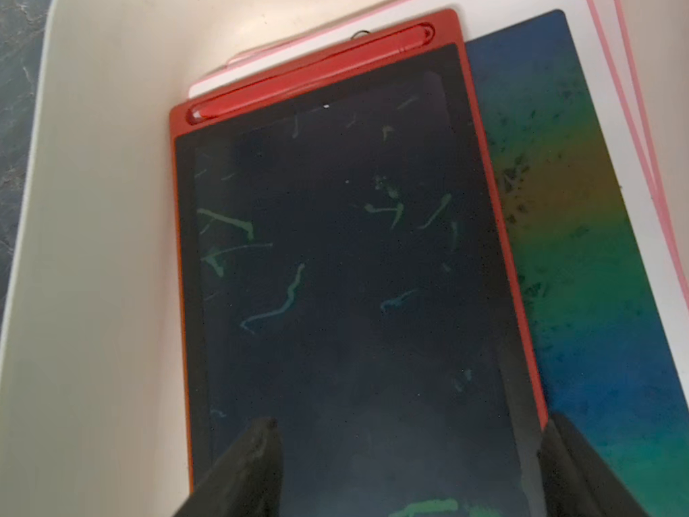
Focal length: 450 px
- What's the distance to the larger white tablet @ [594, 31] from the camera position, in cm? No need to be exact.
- About 15cm.
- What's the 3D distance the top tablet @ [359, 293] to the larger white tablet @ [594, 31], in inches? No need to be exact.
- About 5in.
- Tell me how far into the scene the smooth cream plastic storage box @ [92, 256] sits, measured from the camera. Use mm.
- About 196mm.
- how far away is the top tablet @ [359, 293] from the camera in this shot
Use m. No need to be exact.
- About 0.18m.
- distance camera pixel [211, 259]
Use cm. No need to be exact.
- About 21cm.
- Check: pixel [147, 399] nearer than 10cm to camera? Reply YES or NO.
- NO.
